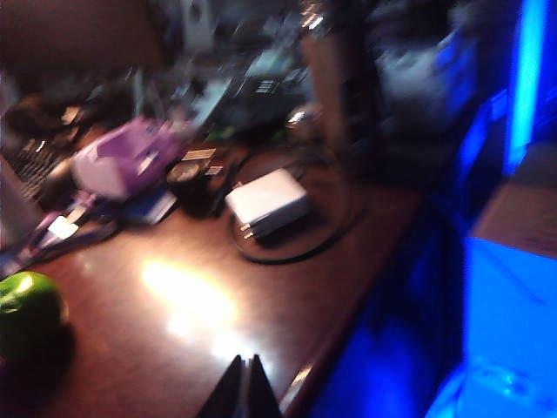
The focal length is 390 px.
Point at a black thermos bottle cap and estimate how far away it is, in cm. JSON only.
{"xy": [193, 185], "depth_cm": 54.1}
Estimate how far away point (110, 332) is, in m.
0.397
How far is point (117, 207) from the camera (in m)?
0.585
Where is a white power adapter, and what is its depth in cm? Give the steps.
Position in the image: (265, 203)
Edge pixels: (236, 219), (301, 185)
Size in pixels = sqrt((301 - 236)^2 + (219 - 185)^2) = 73 px
True size ≈ 8.7 cm
Depth = focal length * true size / size in pixels = 390 * 8.7 / 73 = 46.5 cm
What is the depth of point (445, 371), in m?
0.960
